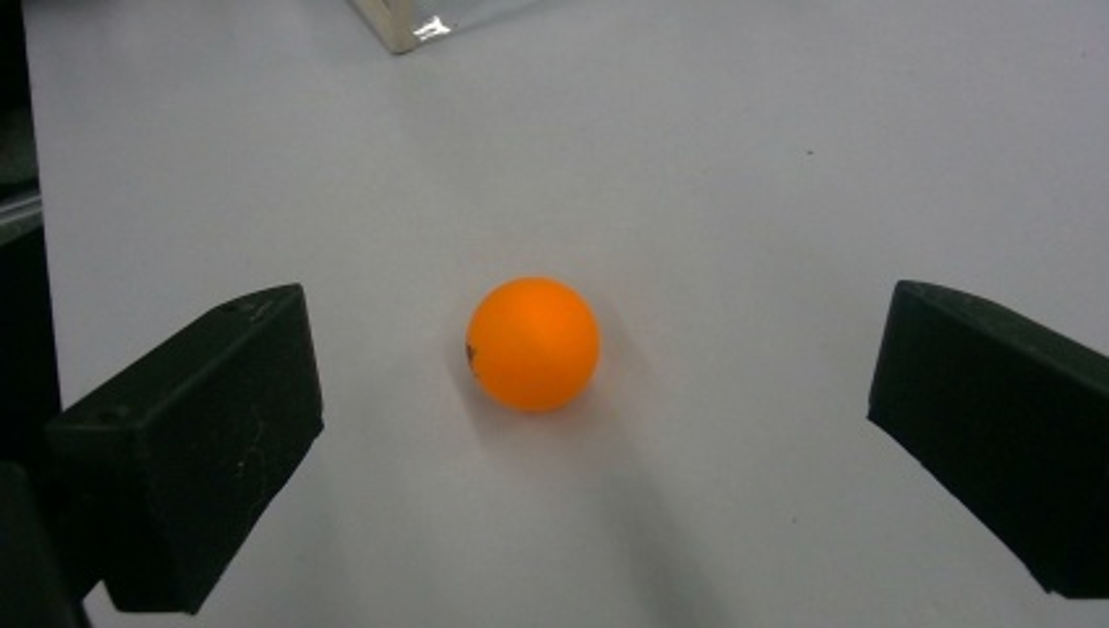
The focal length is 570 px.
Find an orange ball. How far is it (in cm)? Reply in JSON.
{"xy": [532, 333], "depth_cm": 15.9}
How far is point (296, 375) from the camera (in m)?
0.082
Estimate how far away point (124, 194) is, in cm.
23.3
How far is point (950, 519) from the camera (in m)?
0.165
